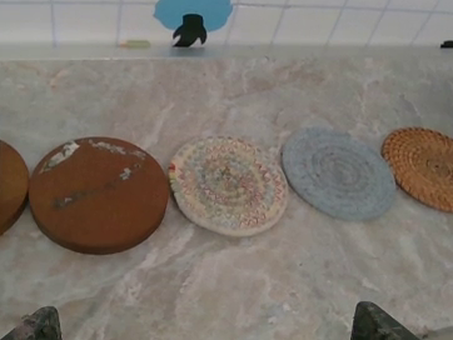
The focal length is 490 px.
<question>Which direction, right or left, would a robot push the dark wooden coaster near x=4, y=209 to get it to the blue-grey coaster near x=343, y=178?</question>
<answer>right</answer>
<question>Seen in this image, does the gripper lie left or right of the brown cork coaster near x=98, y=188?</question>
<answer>right</answer>
